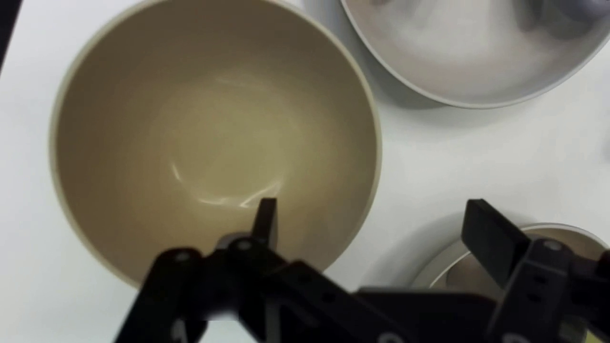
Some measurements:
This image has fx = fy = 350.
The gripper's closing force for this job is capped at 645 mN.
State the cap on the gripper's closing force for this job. The closing force is capped at 645 mN.
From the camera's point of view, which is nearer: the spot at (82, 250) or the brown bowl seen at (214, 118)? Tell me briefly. The brown bowl seen at (214, 118) is nearer the lens.
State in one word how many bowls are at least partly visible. Three
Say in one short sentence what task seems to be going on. The gripper seems to be reaching down to handle a bowl or something in it.
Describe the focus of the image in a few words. Slightly soft and blurry
